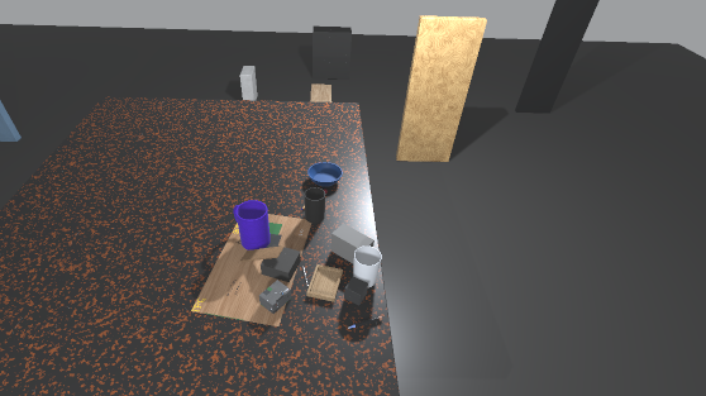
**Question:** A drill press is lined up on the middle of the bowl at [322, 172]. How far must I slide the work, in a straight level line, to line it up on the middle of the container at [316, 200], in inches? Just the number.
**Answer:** 7

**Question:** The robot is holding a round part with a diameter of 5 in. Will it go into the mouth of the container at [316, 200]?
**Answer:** nope

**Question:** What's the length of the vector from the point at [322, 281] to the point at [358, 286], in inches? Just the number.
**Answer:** 4

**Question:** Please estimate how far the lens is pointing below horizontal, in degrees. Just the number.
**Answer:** 39

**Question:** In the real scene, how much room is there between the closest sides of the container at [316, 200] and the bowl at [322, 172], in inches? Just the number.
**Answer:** 4

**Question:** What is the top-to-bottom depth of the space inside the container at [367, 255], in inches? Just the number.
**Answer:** 3

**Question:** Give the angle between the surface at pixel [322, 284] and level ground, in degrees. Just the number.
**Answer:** 1

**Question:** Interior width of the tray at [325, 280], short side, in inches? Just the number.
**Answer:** 2

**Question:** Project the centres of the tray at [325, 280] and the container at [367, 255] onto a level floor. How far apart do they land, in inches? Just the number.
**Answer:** 4

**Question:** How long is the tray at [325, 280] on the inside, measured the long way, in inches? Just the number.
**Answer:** 3

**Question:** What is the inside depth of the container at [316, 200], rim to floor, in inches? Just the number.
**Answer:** 3

